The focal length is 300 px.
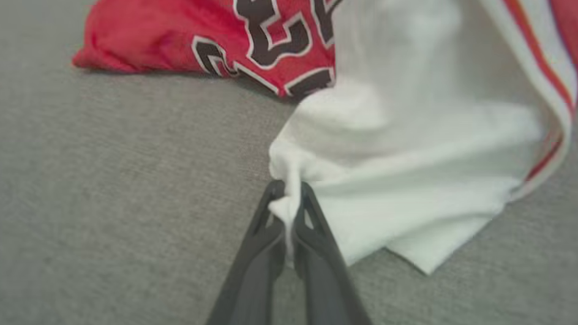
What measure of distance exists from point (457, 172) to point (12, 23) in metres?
0.439

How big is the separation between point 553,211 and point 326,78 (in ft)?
0.362

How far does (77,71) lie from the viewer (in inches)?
8.62

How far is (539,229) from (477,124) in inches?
1.94

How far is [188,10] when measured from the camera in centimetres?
18.3

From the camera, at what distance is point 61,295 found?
0.113 meters

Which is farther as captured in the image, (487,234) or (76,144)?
(76,144)

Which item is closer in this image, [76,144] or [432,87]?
[432,87]

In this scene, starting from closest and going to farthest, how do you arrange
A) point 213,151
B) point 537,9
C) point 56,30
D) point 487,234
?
point 537,9
point 487,234
point 213,151
point 56,30

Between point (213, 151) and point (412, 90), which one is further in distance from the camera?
point (213, 151)

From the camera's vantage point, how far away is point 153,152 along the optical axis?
0.507 ft

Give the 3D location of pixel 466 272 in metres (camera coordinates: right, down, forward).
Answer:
(0.061, 0.038, 0.106)

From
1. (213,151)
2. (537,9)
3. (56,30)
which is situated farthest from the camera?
(56,30)

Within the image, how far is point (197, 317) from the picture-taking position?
0.103m

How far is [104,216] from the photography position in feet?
0.435

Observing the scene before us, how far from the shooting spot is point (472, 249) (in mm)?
110

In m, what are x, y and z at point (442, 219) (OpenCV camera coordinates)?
(0.054, 0.020, 0.107)

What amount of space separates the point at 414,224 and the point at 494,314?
36 mm

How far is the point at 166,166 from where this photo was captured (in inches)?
5.81

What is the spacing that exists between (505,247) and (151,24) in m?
0.214

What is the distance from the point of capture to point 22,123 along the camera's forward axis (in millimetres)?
184

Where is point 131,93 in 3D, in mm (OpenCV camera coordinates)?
(-102, -45, 191)

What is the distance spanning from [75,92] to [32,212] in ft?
0.321
